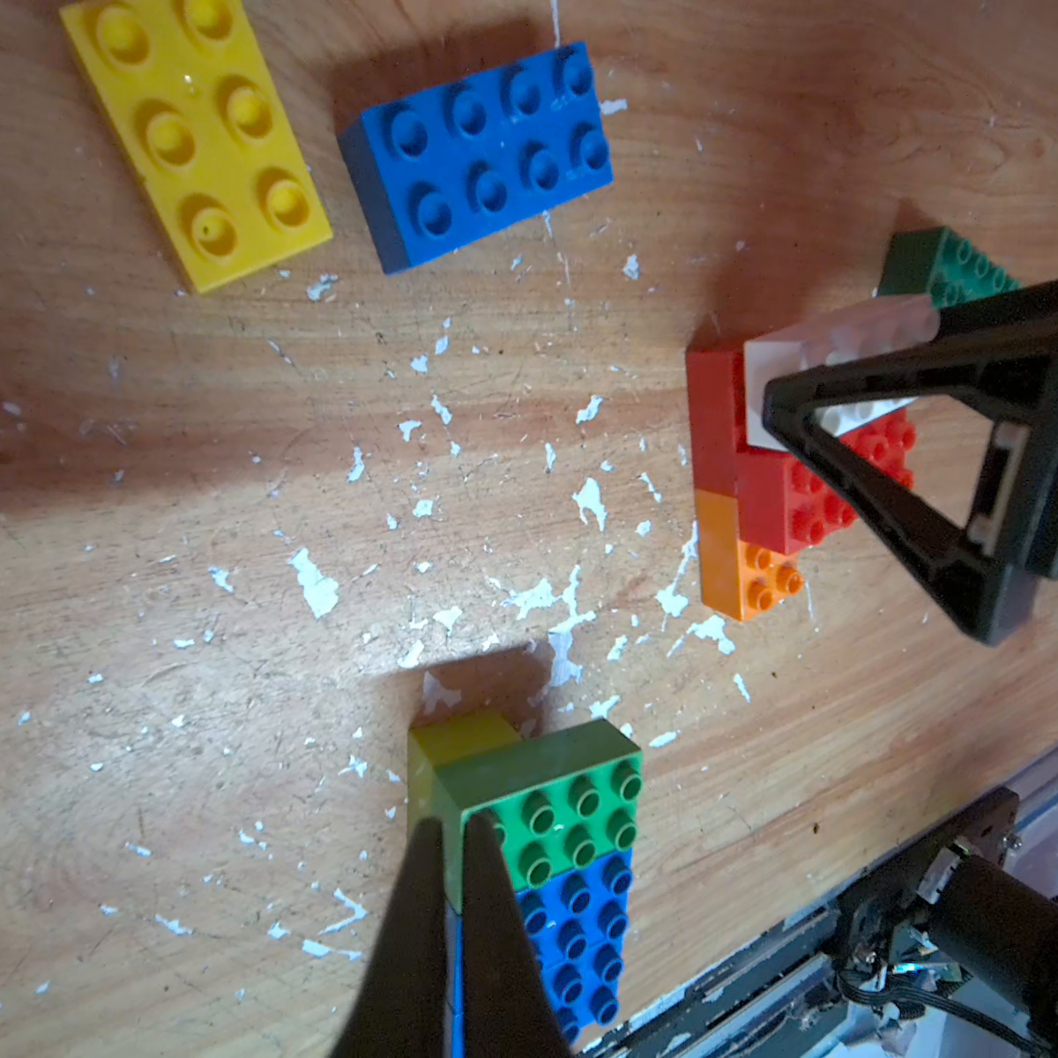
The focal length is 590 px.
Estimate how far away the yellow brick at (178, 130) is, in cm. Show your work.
Real size ≈ 3.1 cm
Edges: (126, 153), (275, 90)
Size in pixels = √((275 - 126)² + (153 - 90)²) = 162 px
Depth = focal length × real size / size in pixels = 590 × 3.1 / 162 = 11.3 cm
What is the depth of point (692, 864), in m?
0.276
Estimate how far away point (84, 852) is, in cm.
15.3
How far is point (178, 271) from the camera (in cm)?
13.6
